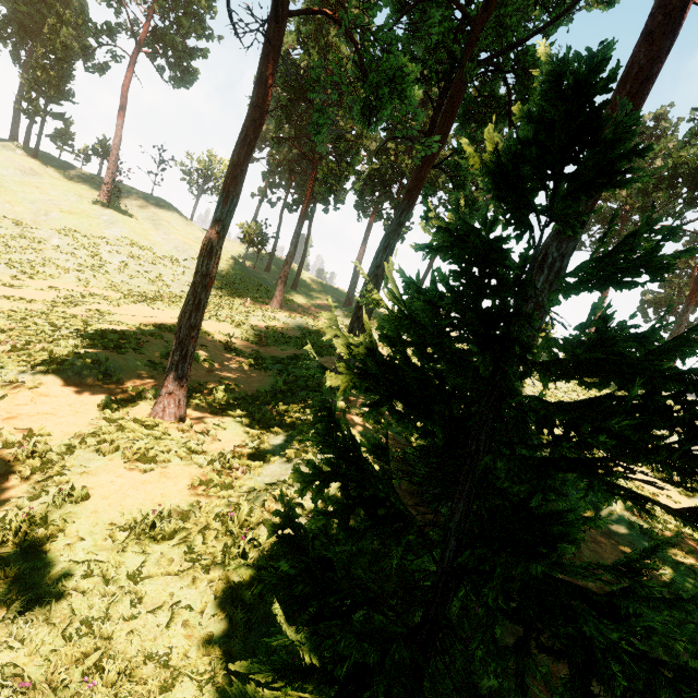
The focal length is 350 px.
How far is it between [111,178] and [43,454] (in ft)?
149

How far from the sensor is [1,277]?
74.2ft

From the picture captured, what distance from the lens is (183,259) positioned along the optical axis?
116 ft

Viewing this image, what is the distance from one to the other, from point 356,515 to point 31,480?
18.9 feet

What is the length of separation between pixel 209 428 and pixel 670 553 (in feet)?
40.8

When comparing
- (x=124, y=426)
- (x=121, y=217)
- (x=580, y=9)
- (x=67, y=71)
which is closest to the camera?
(x=124, y=426)

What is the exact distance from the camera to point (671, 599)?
171 cm

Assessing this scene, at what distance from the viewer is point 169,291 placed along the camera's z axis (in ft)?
99.2

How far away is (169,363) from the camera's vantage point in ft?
30.9

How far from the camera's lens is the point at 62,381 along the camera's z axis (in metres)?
9.95

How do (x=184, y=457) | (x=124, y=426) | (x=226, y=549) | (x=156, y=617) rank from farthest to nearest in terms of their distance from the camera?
(x=124, y=426)
(x=184, y=457)
(x=226, y=549)
(x=156, y=617)

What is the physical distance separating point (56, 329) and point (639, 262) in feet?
59.3

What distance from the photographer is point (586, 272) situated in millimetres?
2533

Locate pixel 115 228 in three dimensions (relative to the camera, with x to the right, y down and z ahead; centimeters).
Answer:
(-2279, -1174, 3400)

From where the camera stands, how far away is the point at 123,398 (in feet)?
32.8

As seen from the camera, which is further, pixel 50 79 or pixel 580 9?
pixel 50 79

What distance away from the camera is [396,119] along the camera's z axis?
877 cm

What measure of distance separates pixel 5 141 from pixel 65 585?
63.9 meters

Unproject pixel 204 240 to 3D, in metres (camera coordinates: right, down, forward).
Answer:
(-3.75, -2.81, 9.05)

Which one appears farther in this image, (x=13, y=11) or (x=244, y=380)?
(x=13, y=11)

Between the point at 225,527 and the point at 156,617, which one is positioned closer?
the point at 156,617

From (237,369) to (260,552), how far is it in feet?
36.2

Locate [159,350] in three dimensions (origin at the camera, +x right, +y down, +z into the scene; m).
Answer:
(-7.70, 0.07, 14.21)
